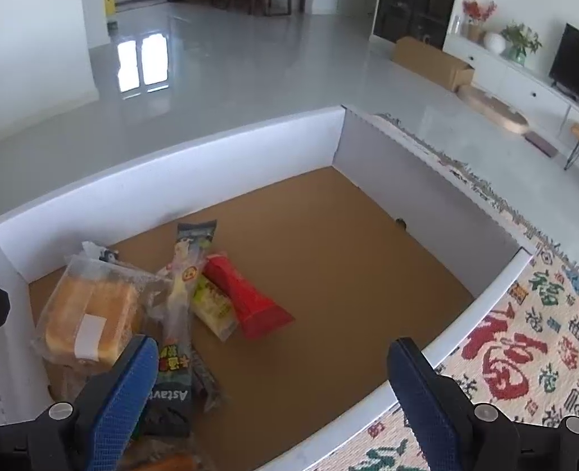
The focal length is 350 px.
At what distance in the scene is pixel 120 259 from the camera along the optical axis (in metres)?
0.344

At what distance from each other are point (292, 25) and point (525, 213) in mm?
2868

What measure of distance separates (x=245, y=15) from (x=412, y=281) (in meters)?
3.889

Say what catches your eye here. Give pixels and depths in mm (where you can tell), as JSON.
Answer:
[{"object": "dark Astavi packet", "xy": [173, 381], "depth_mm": 232}, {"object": "red packet", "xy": [246, 297], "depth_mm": 288}, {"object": "patterned blanket", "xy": [555, 381]}, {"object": "clear-wrapped bread loaf", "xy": [89, 314]}, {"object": "yellow-green packet", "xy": [212, 305], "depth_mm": 306}, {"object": "white-walled cardboard box", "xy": [162, 167], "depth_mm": 333}]

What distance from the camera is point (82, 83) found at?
1.542 m

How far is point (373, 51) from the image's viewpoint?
2.756m

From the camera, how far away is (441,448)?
66 mm

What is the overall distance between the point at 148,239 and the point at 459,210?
347 millimetres

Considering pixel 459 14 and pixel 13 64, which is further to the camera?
pixel 459 14

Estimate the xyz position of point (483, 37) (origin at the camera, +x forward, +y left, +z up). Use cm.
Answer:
(220.4, -162.3, 164.0)

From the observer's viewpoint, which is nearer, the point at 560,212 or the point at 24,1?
the point at 24,1

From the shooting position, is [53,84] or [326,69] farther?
[326,69]

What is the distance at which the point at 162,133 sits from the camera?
153.7cm

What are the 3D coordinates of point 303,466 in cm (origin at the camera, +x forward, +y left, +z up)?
(15.7, -0.9, -12.4)

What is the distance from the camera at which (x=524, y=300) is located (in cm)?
38.0

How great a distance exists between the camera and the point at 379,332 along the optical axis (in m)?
0.326

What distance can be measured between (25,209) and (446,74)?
8.939 feet

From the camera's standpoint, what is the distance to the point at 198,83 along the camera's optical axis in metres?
1.941
